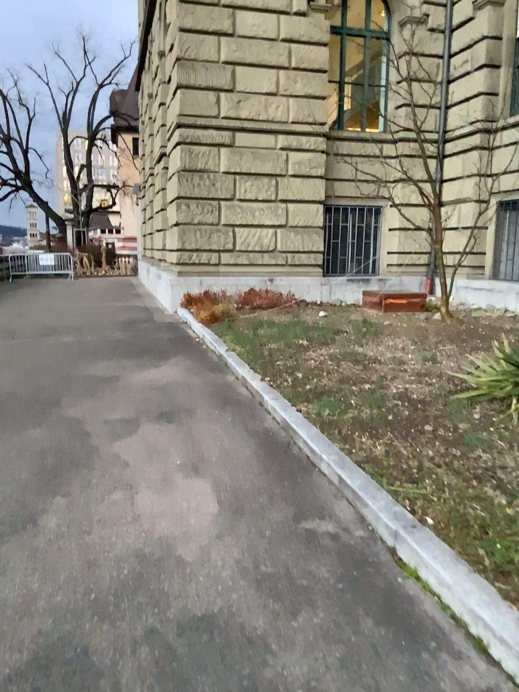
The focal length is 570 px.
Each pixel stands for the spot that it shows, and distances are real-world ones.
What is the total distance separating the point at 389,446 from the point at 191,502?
1.38 meters

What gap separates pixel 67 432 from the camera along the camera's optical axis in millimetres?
4250

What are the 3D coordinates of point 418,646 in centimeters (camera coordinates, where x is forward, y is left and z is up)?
(208, -58, -112)

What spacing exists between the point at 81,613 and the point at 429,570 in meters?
1.42

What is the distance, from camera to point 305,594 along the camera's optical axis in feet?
7.75

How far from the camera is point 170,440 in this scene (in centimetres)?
412

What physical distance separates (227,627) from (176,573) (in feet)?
1.40

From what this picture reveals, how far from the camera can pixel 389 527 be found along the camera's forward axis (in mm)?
2732

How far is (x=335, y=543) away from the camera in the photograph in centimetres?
275

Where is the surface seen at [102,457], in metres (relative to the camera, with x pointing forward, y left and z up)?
(3.82, 1.04, -0.79)

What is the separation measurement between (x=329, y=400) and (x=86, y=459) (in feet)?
6.50

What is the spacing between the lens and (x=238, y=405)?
4.95m

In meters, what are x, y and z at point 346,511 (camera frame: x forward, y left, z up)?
(3.08, -0.47, -0.93)

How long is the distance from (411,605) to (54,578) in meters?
1.50

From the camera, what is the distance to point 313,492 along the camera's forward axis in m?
3.32

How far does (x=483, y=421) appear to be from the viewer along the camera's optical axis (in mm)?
4137

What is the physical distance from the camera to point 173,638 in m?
2.10

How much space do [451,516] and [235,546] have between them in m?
1.10
